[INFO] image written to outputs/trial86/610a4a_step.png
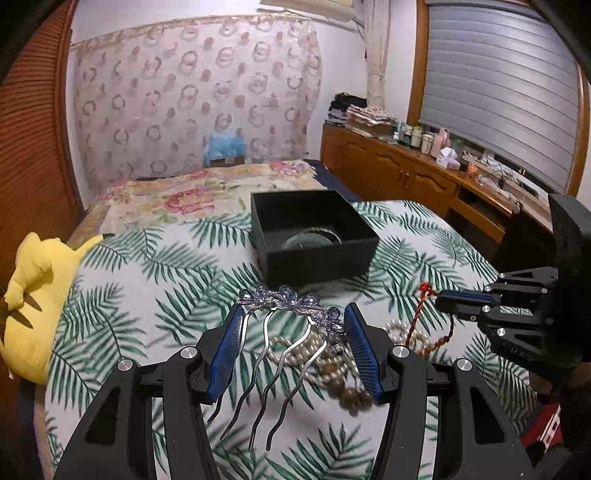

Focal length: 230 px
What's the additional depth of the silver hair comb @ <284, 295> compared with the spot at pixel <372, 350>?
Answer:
46 mm.
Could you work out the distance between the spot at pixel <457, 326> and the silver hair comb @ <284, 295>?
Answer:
234 mm.
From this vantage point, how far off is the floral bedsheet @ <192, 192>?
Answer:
1083 mm.
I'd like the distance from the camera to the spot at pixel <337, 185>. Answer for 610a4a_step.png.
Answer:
1287 mm.
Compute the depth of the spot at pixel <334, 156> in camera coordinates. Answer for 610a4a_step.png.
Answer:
2064 mm.
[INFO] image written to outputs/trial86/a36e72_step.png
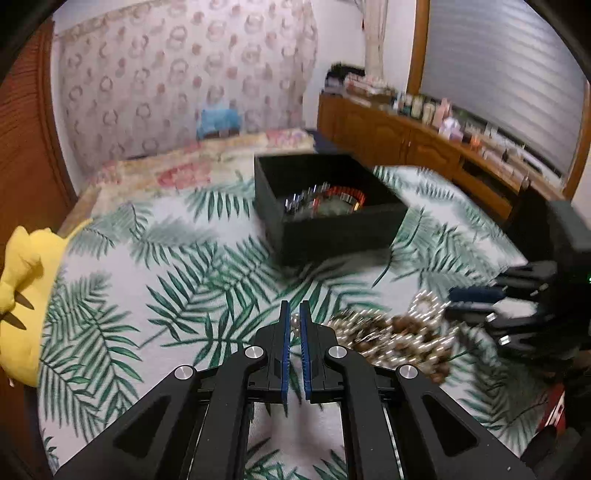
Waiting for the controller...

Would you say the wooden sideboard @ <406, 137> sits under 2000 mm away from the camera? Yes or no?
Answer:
Yes.
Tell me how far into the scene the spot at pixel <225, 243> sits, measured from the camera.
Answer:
224 mm.
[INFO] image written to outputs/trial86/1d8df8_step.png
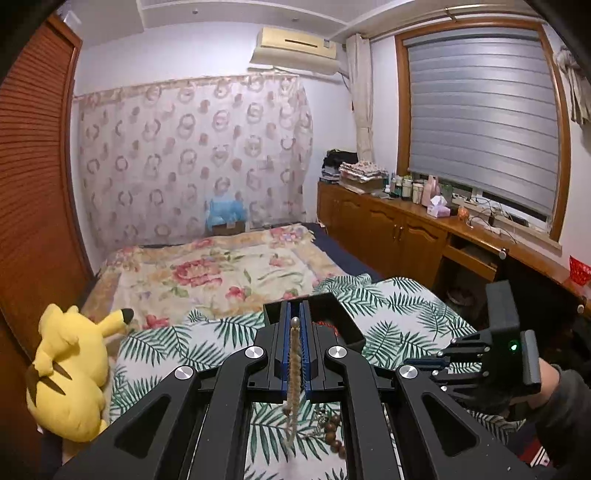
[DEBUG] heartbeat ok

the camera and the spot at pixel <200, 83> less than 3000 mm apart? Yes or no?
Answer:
Yes.
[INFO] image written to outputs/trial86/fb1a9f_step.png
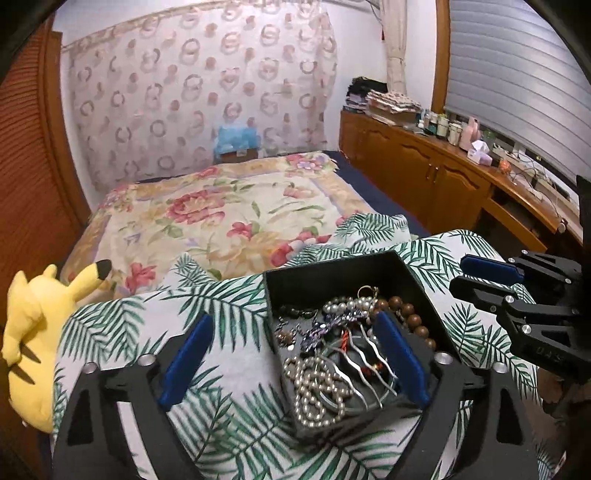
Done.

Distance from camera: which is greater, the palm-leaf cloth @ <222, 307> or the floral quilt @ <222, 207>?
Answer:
The floral quilt.
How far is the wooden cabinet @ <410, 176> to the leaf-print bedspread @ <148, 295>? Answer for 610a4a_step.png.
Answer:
1531 mm.
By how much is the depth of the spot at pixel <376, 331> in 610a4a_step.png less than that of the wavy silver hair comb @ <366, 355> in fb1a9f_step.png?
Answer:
77 mm.
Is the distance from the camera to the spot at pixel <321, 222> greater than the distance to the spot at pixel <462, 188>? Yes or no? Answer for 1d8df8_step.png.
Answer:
Yes.
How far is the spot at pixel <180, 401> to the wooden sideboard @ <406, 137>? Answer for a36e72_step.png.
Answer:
1606 mm.
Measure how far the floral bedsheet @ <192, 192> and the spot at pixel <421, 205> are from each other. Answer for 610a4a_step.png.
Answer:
1058 mm.
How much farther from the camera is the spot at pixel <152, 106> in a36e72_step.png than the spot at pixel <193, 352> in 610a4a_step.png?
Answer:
1235 mm.
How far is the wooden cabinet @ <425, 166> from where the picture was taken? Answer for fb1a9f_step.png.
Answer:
1197 mm.
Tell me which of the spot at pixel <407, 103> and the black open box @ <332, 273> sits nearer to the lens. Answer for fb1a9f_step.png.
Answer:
The black open box @ <332, 273>.
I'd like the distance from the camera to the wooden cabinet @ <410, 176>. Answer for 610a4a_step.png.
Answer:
1308 mm.
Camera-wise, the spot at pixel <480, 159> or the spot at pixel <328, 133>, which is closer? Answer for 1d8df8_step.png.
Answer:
The spot at pixel <480, 159>.
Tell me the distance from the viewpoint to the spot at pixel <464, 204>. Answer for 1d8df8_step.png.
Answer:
1311 mm.
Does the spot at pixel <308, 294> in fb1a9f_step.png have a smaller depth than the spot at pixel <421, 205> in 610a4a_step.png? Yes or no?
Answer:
Yes.
